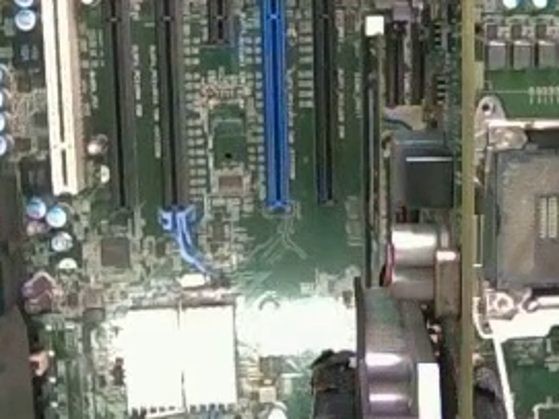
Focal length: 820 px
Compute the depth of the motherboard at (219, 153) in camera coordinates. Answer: 0.332 m.
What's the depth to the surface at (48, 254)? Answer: 0.340 m.
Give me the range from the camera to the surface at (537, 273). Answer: 0.339 m.
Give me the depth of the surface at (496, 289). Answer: 0.340 m.
